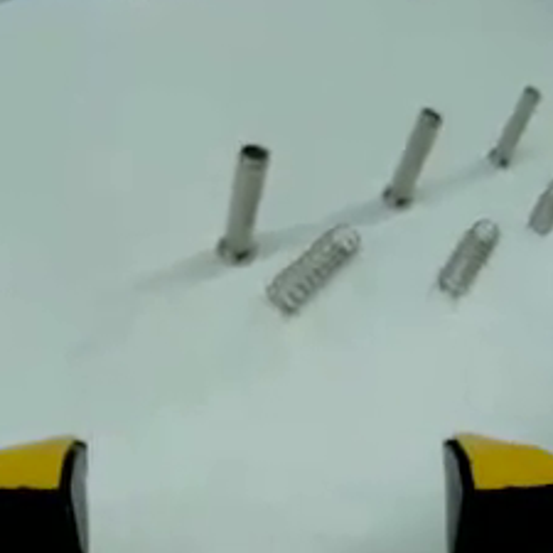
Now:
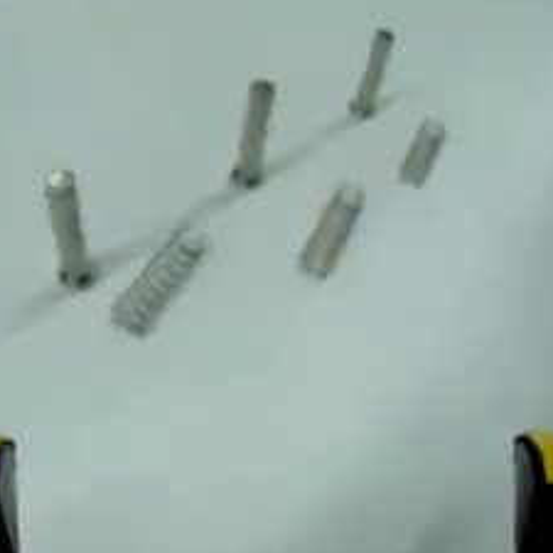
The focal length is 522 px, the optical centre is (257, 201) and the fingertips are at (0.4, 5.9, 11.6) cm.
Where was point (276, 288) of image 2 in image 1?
[415, 299]
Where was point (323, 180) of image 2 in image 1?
[463, 214]
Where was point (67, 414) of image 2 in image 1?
[208, 383]
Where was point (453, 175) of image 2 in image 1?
out of view
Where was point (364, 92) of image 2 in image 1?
[505, 142]
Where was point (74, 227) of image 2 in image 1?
[253, 196]
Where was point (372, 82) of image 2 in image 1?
[513, 135]
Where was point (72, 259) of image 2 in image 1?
[238, 230]
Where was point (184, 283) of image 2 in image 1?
[333, 277]
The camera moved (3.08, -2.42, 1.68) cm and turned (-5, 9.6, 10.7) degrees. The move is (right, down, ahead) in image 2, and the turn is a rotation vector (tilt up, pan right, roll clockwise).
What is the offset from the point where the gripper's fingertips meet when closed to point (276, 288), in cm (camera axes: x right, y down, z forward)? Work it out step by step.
In image 1: (415, 299)
Lens distortion: small
With the camera's turn undone = (415, 299) rotated by (5, -9.6, -10.7) degrees = (333, 228)
Parallax in y = 228 − 288 = -60 px
Pixels from centre = 228 − 201 = 27 px
Depth = (focal length × move down − pixels from centre × move ahead) ÷ parallax = (522 × (-2.42) − 27 × 1.68) ÷ (-60) = (-1263.24 − 45.36) ÷ (-60) = -1308.6 ÷ (-60) = 21.8 cm
Right of the camera = (x − centre x) × depth ÷ focal length = (276 − 257) × 21.8 ÷ 522 = 0.8 cm
Down from the camera = (y − centre y) × depth ÷ focal length = (288 − 201) × 21.8 ÷ 522 = 3.6 cm
Offset = (right, down, depth) − fingertips = (0.8, 3.6, 21.8) − (0.4, 5.9, 11.6) = (0.4, -2.3, 10.2) cm
Between the fingers? no
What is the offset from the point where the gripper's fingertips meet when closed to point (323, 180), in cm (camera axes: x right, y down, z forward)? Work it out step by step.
In image 1: (463, 214)
Lens distortion: too large to triangulate
Depth ≈ 28.0 cm
Right of the camera = (x − centre x) × depth ÷ focal length = (323 − 257) × 28.0 ÷ 522 = 3.5 cm
Down from the camera = (y − centre y) × depth ÷ focal length = (180 − 201) × 28.0 ÷ 522 = -1.1 cm
Offset = (right, down, depth) − fingertips = (3.5, -1.1, 28.0) − (0.4, 5.9, 11.6) = (3.1, -7.0, 16.4) cm
Between the fingers? no
